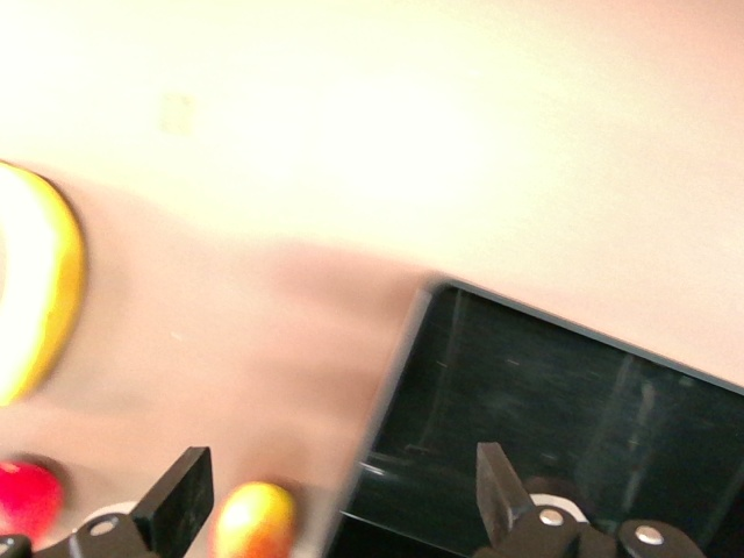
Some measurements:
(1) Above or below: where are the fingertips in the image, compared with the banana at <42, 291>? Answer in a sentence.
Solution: The fingertips appear below the banana at <42, 291> in the image.
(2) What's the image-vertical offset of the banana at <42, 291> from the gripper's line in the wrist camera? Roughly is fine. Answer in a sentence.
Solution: In the wrist view, the vertical jog that puts the tool tip in line with the banana at <42, 291> is 0.04 m up.
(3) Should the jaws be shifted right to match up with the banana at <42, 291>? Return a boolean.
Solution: False
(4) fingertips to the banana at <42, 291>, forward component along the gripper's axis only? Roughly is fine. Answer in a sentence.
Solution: Only counting the approach direction, the banana at <42, 291> is forward of the fingertip plane by 0.17 m.
